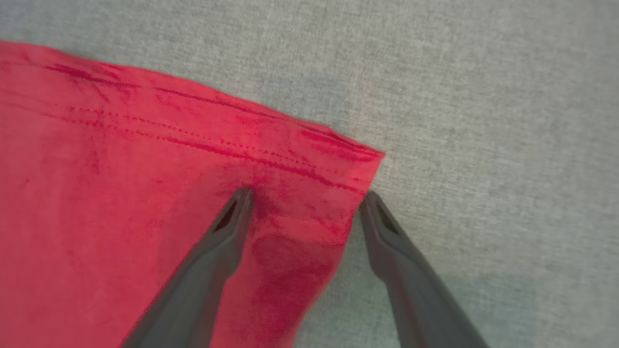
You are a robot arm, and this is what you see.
As far as I can tell, point column 384, row 330 is 11.6 centimeters from the camera.
As far as I can tell, point column 43, row 13 is 11.2 centimeters from the camera.
As far as I can tell, point column 267, row 204 is 10.8 centimeters from the camera.
As far as I can tell, point column 108, row 262 is 10.5 centimeters from the camera.
As far as I can tell, point column 212, row 44 is 11.5 centimeters from the camera.
As far as I can tell, point column 544, row 312 is 11.8 centimeters from the camera.
The range from the camera to point column 385, row 328 is 11.6 centimeters.
distance from point column 108, row 262 to point column 385, row 328 is roughly 11.9 centimeters
